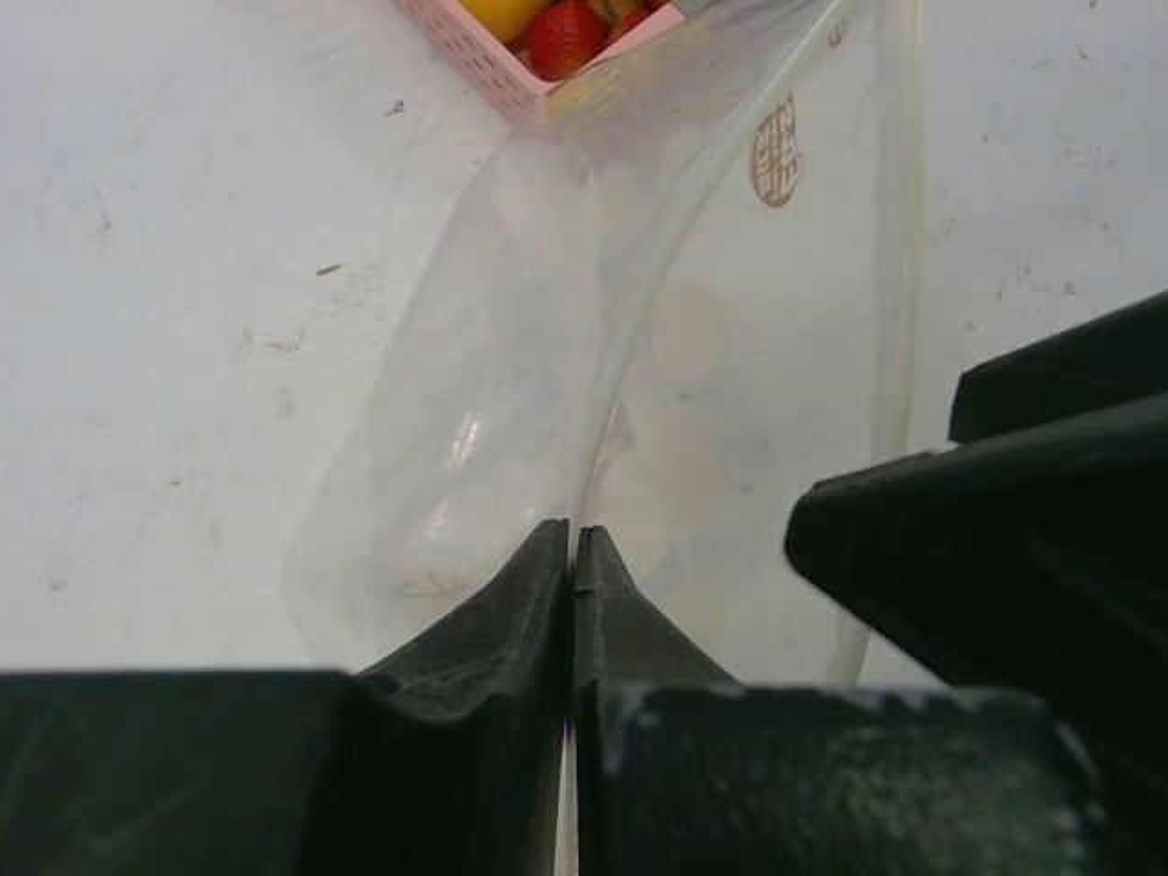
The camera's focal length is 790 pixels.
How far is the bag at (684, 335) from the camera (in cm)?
36.6
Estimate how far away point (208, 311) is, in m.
0.387
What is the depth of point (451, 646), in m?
0.086
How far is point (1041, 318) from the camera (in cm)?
35.2
